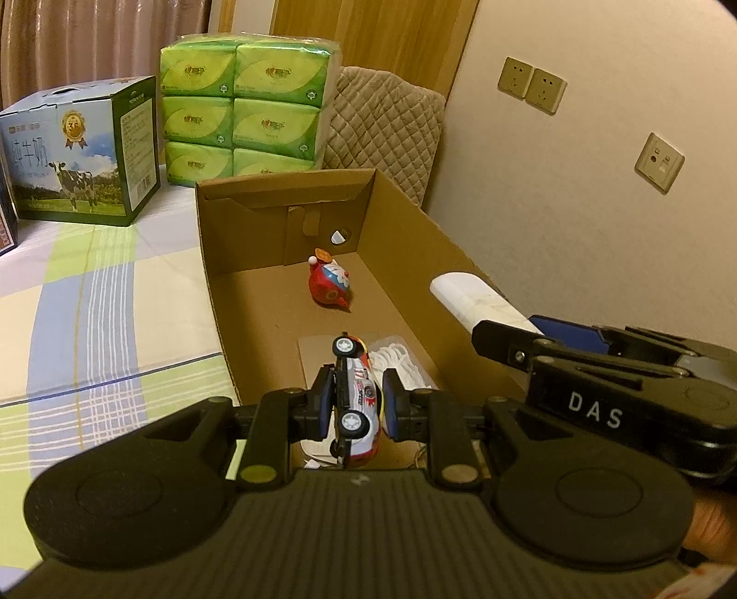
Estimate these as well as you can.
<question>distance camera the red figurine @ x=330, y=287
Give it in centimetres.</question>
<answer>I'd say 36.6 cm.</answer>
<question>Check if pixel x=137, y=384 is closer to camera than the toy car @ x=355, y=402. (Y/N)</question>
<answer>N</answer>
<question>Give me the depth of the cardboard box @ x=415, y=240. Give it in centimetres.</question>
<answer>About 35.4 cm from the camera.</answer>
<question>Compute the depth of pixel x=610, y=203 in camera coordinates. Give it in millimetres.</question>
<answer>That's 533 mm.</answer>
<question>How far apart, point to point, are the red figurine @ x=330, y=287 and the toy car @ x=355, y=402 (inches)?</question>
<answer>Around 9.6 in.</answer>
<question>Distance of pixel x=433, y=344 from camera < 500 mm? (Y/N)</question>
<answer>Y</answer>
